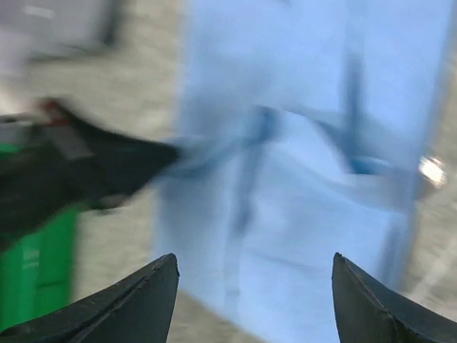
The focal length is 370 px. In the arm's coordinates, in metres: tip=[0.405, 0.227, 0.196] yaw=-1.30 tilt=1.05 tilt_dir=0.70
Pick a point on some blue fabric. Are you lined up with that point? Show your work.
Blue fabric: pixel (312, 91)
Spot straight below the gripper: (386, 248)
Error right in the picture ≈ -0.062 m
Error up in the picture ≈ 0.131 m
Picture right, in the arm's axes = (cos(yaw), sin(yaw)) = (cos(-1.30), sin(-1.30)) = (0.267, -0.964)
Picture up, in the arm's axes = (-sin(yaw), cos(yaw)) = (0.964, 0.267)
Move = error right × picture right + error up × picture up = -0.062 × (0.267, -0.964) + 0.131 × (0.964, 0.267) = (0.110, 0.095) m
New position = tip + move = (0.405, 0.227) + (0.110, 0.095) = (0.515, 0.322) m
Length of the move = √(0.110² + 0.095²) = 0.145 m
Lined up (within 0.02 m)? 0.145 ≥ 0.02, so no
